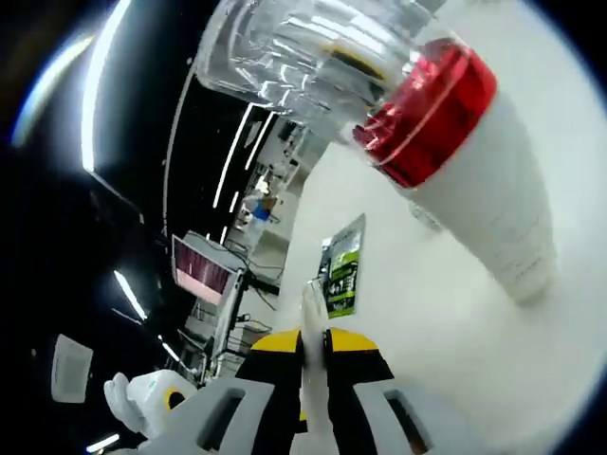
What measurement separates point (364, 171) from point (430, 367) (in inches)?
14.32

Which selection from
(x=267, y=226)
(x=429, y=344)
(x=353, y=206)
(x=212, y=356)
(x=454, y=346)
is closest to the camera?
(x=454, y=346)

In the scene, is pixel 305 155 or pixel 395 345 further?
pixel 305 155

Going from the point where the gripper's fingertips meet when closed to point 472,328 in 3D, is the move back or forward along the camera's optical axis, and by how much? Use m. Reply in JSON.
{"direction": "back", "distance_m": 0.034}

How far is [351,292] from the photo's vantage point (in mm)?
251

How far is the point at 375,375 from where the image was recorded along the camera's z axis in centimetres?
6.2

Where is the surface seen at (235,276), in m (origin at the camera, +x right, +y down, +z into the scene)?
(-0.240, 0.118, 0.564)

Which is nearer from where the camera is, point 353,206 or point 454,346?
point 454,346

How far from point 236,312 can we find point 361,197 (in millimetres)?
445

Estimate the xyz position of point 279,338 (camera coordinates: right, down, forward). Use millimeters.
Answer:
(-19, 54, 95)

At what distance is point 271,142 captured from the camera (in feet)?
16.59

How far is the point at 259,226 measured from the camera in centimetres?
322.1

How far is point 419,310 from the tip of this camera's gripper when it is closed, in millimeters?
80

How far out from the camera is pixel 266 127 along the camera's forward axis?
480.7 cm

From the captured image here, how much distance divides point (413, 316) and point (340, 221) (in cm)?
26.2

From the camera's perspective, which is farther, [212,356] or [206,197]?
[206,197]

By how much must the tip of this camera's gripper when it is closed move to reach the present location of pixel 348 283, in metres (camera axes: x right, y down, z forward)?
(0.034, 0.008, 0.136)

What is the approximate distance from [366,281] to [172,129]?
328.1cm

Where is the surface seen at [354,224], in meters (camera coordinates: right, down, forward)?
(0.064, -0.021, 0.327)

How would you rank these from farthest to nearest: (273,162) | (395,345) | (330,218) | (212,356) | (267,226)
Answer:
1. (273,162)
2. (267,226)
3. (212,356)
4. (330,218)
5. (395,345)

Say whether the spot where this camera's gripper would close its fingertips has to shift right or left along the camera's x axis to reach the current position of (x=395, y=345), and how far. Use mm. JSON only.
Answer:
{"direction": "right", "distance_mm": 60}

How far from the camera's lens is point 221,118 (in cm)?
332.9

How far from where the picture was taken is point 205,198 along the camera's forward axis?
4.58m

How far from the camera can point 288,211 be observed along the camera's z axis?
9.387ft

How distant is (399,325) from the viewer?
15.9cm

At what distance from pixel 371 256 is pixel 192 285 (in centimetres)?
74.9

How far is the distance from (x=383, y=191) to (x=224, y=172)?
16.929 feet
